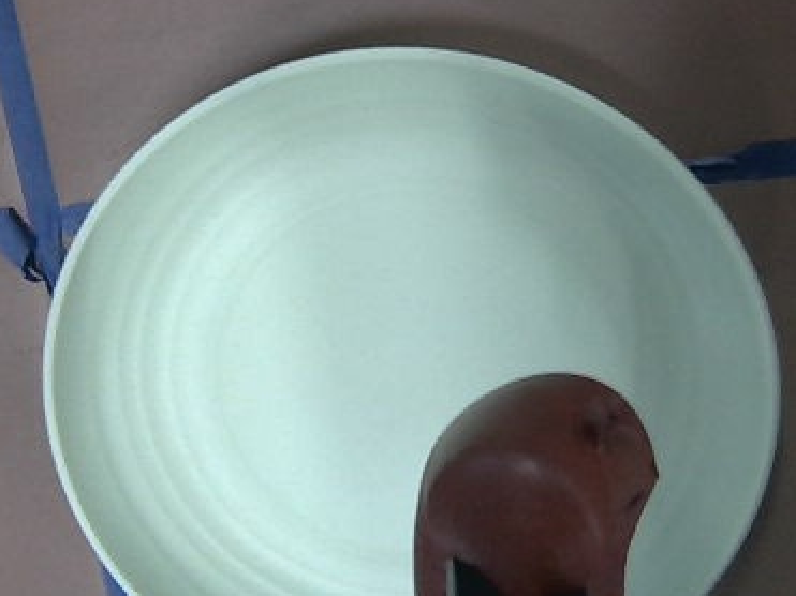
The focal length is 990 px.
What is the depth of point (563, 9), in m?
0.269
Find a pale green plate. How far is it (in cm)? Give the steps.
Location: (365, 239)
Endpoints: (51, 443), (761, 293)
Size in the image = √((761 - 51)² + (443 - 293)²) = 726 px
Real size ≈ 20.2 cm
Depth = focal length · real size / size in the image = 990 · 20.2 / 726 = 27.5 cm
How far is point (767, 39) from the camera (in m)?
0.266
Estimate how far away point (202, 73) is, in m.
0.283
